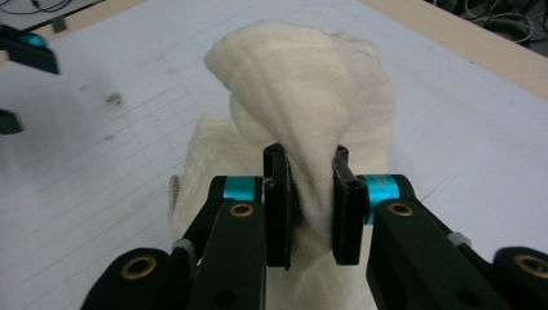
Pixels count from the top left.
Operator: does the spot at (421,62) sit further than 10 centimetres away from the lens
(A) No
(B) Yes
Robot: (B) Yes
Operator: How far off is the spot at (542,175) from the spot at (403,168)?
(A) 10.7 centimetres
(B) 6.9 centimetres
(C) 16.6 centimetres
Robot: (A) 10.7 centimetres
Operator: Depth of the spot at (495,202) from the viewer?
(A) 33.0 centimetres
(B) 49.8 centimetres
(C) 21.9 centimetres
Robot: (C) 21.9 centimetres
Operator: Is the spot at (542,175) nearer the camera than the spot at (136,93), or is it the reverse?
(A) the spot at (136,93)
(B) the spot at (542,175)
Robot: (B) the spot at (542,175)
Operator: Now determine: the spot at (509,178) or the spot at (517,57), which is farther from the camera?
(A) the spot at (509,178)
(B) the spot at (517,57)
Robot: (B) the spot at (517,57)
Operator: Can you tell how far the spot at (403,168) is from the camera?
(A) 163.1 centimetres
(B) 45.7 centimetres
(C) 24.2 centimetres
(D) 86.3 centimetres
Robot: (C) 24.2 centimetres
